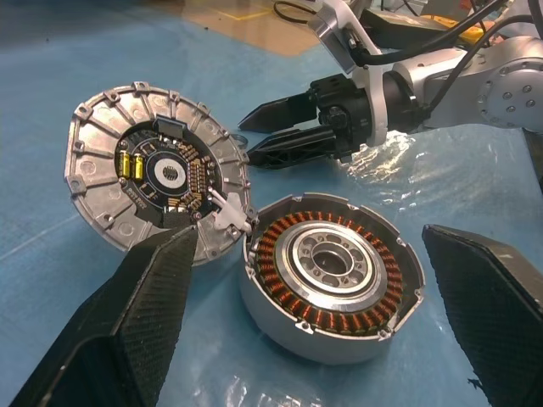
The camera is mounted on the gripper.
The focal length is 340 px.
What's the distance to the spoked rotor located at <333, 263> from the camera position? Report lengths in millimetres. About 171 millimetres.
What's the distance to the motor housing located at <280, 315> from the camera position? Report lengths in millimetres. About 140 millimetres.
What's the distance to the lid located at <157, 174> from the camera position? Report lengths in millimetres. About 156 millimetres.
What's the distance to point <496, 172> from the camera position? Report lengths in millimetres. About 335 millimetres.
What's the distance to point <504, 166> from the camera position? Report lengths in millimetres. About 348 millimetres.
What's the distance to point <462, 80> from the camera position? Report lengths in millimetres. About 239 millimetres.
